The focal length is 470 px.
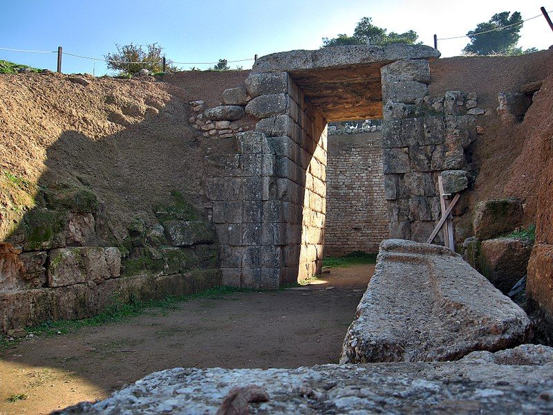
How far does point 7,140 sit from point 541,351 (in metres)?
6.26

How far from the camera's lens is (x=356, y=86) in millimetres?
10289

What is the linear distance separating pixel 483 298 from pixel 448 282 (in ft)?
1.82

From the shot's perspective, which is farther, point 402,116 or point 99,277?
point 402,116

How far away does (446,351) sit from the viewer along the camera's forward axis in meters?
2.32

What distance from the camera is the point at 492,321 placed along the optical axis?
2.47 m

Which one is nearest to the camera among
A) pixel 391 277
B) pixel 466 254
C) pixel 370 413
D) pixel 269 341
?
pixel 370 413

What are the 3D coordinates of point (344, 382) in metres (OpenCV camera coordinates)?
(0.25, 0.65, 1.75)

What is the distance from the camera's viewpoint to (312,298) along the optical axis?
317 inches

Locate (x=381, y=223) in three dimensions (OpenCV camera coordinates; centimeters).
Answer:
(393, 61, 1755)

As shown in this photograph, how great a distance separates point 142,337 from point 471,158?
6325mm

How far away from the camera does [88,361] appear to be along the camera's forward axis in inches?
166

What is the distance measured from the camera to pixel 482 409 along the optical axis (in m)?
1.36

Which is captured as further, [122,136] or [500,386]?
[122,136]

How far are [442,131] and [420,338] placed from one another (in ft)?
21.9

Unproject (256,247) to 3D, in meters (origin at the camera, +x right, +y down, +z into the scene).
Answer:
(-0.39, 0.75, 8.91)

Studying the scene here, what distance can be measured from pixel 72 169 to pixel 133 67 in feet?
17.8

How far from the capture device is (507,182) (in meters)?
6.54

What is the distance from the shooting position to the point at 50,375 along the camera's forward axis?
3.79m

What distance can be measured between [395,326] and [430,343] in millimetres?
260

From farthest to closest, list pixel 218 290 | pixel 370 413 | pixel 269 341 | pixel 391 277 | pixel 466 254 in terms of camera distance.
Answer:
pixel 218 290, pixel 466 254, pixel 269 341, pixel 391 277, pixel 370 413

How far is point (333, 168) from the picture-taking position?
18094 mm

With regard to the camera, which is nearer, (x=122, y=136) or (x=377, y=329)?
(x=377, y=329)
